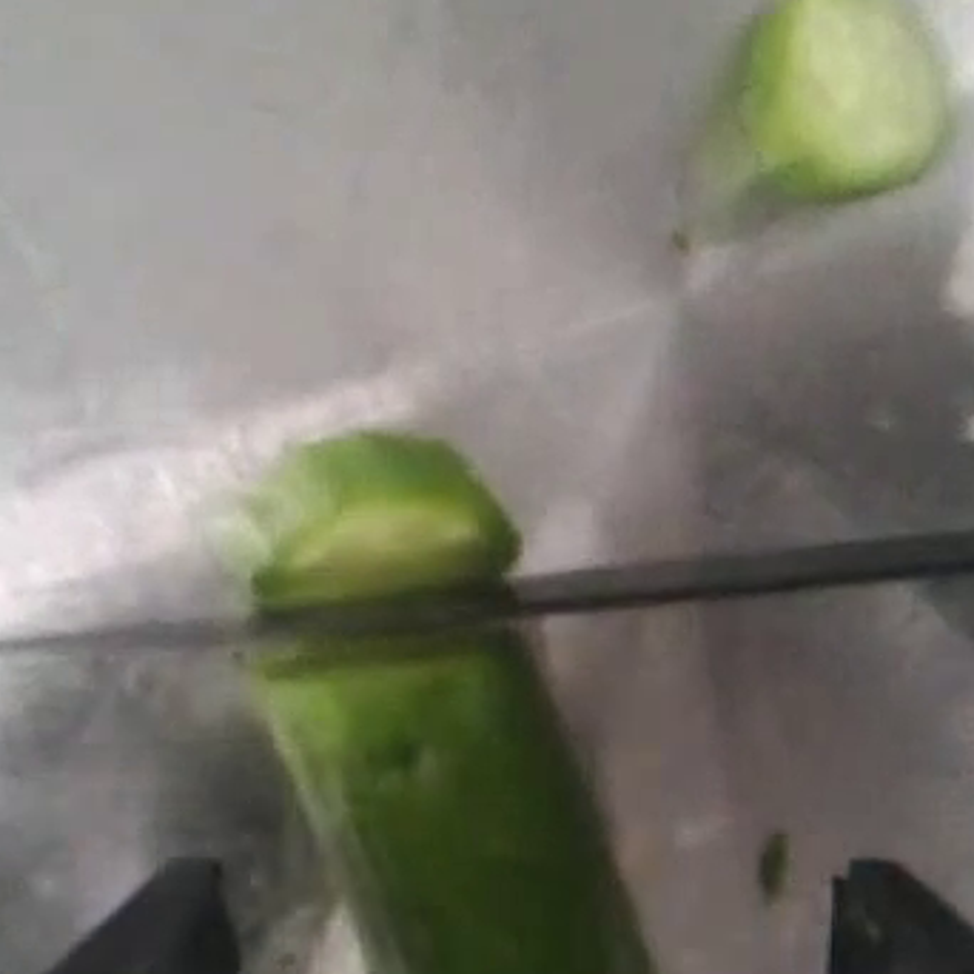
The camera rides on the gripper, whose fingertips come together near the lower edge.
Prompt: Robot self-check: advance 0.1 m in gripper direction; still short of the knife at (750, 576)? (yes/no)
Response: No.

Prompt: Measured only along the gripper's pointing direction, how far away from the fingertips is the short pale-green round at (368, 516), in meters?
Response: 0.026 m more.

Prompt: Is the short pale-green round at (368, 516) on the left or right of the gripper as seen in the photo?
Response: Left!

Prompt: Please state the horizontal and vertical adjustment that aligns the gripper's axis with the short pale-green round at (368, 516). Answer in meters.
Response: You'd move 0.016 m to the left and 0.032 m up.

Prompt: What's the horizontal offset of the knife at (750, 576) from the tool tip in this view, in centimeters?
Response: 2.4 cm to the right, more or less.

